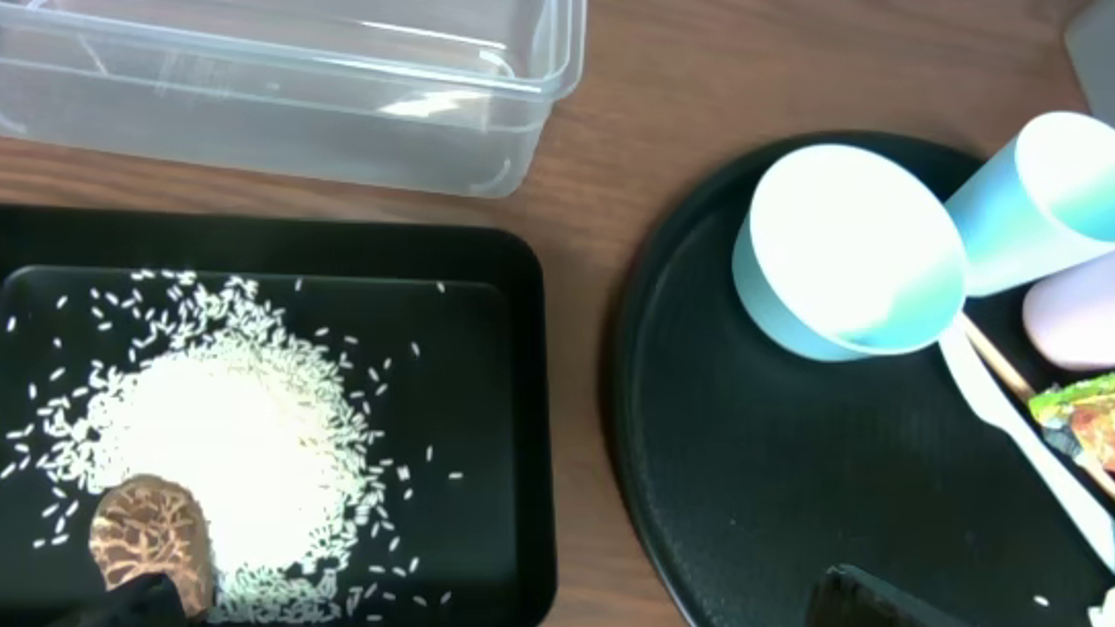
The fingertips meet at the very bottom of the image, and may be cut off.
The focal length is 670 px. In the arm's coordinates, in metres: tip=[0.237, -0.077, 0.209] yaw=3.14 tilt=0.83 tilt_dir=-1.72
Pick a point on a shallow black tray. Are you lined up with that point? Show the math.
Shallow black tray: at (9, 257)
Going straight down, the gripper lands at: (417, 613)
Gap right in the image ~ -0.200 m
Gap up in the image ~ 0.156 m
Image right, in the arm's axes = (cos(yaw), sin(yaw)) = (cos(3.14), sin(3.14)) = (-1.000, 0.002)
Image up, in the arm's axes = (-sin(yaw), cos(yaw)) = (-0.002, -1.000)
Move = gap right * image right + gap up * image up = -0.200 * (-1.000, 0.002) + 0.156 * (-0.002, -1.000) = (0.200, -0.156) m
Target = tip + move = (0.237, -0.077) + (0.200, -0.156) = (0.437, -0.233) m
Length of the move = sqrt(0.200**2 + (-0.156)**2) = 0.254 m
Lined up (within 0.02 m)? 0.254 >= 0.02, so no
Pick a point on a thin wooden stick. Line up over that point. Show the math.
Thin wooden stick: at (988, 351)
Going straight down, the gripper lands at: (417, 613)
Gap right in the image ~ 0.315 m
Gap up in the image ~ 0.142 m
Image right, in the arm's axes = (cos(yaw), sin(yaw)) = (cos(3.14), sin(3.14)) = (-1.000, 0.002)
Image up, in the arm's axes = (-sin(yaw), cos(yaw)) = (-0.002, -1.000)
Move = gap right * image right + gap up * image up = 0.315 * (-1.000, 0.002) + 0.142 * (-0.002, -1.000) = (-0.315, -0.141) m
Target = tip + move = (0.237, -0.077) + (-0.315, -0.141) = (-0.078, -0.218) m
Length of the move = sqrt((-0.315)**2 + (-0.141)**2) = 0.345 m
Lined up before moving (within 0.02 m)? 0.345 >= 0.02, so no
